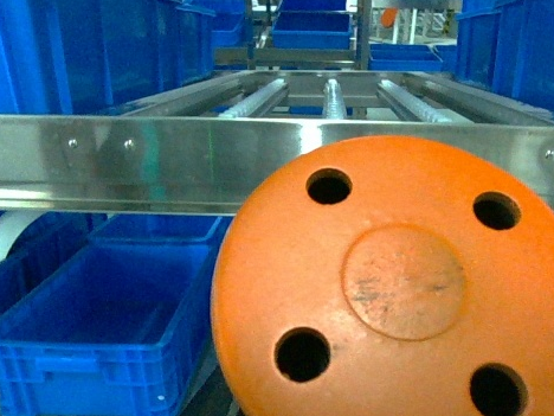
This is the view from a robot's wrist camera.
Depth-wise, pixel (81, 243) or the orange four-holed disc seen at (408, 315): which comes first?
the orange four-holed disc seen at (408, 315)
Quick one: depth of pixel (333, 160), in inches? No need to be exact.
~3 in
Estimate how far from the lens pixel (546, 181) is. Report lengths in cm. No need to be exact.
~46 cm
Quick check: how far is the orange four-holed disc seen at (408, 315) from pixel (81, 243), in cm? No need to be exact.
~152 cm
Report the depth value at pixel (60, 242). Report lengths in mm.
~1354 mm
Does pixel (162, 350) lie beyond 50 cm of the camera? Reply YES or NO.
YES
